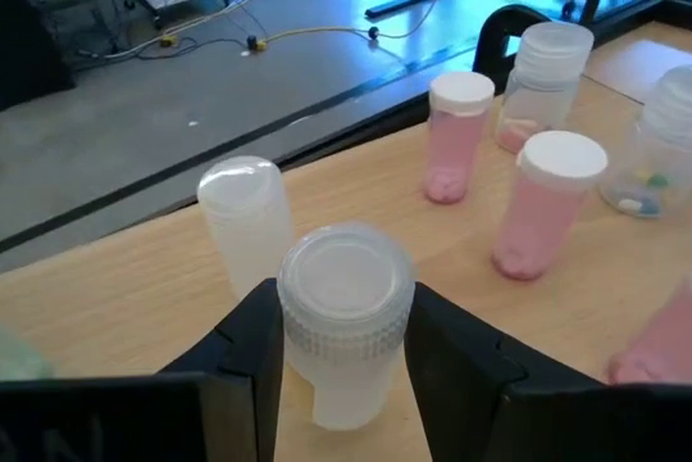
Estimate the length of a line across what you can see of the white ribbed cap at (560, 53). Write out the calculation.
Physical size ≈ 3.2 cm
Edge pixels: (521, 42), (585, 61)
Size in pixels = √((585 − 521)² + (61 − 42)²) = 67 px
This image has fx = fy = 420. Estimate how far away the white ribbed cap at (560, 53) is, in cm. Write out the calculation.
Depth = focal length × physical size ÷ size in pixels = 420 × 3.2 ÷ 67 = 20.1 cm
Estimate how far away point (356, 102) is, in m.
1.98
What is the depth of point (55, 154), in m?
1.90
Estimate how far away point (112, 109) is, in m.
2.12
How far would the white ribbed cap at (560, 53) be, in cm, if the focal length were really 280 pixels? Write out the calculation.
Depth = focal length × physical size ÷ size in pixels = 280 × 3.2 ÷ 67 = 13.4 cm
